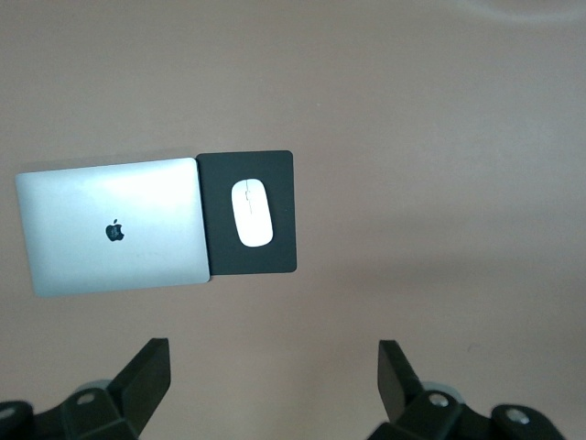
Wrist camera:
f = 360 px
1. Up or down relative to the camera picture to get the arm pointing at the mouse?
up
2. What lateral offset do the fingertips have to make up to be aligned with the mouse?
left: 6.7 cm
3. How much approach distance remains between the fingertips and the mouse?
43.2 cm
